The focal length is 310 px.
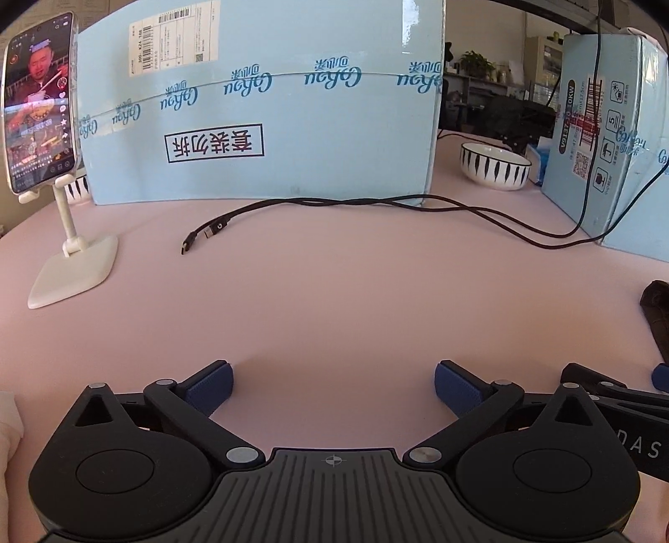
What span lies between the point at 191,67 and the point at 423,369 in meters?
0.358

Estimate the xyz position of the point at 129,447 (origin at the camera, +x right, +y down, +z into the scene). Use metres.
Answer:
(-0.047, 0.037, 0.054)

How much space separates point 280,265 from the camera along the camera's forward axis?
0.765ft

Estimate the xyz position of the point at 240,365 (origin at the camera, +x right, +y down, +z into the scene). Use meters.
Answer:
(-0.051, 0.041, 0.158)

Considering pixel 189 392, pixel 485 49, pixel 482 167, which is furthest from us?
pixel 485 49

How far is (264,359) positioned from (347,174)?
22.0cm

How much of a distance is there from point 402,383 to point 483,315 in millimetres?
81

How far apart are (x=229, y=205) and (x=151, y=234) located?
0.093 meters

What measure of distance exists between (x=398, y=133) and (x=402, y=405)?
248 millimetres

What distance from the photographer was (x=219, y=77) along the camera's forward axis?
25.5 cm

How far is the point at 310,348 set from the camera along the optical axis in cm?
16.9

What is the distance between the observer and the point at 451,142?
2.167 feet

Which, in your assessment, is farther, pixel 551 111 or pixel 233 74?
pixel 551 111

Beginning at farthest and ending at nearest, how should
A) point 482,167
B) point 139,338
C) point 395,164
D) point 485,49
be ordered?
point 485,49
point 482,167
point 395,164
point 139,338

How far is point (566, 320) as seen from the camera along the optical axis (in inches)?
7.26

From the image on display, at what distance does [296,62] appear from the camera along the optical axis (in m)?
0.241

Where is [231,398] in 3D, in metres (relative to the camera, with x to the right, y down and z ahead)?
(-0.051, 0.054, 0.141)

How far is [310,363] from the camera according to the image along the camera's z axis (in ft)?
0.528

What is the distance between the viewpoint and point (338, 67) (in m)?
0.241

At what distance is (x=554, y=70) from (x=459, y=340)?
417.8 cm

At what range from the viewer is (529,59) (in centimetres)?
241.6

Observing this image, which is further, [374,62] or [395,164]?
[395,164]

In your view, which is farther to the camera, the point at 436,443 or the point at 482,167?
the point at 482,167
